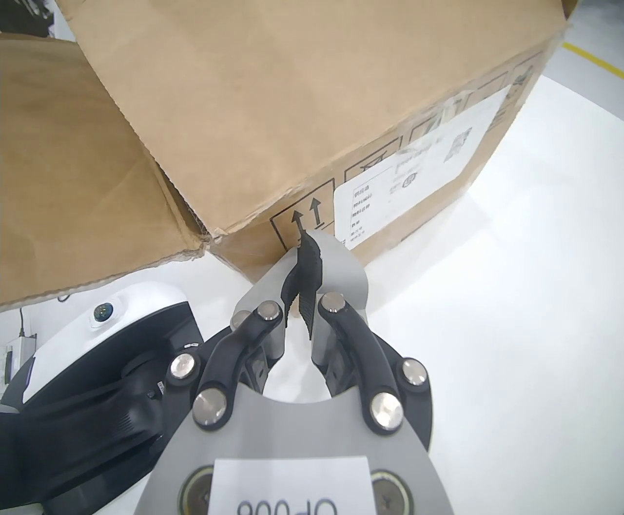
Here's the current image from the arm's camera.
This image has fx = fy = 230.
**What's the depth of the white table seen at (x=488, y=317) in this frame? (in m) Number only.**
0.193

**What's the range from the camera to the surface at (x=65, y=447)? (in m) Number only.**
0.429

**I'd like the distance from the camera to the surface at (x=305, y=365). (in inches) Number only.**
8.1

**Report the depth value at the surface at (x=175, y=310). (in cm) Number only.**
59.0

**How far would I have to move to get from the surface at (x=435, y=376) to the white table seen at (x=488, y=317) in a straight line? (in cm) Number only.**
7.0

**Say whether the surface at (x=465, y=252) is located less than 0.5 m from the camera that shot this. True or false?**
true

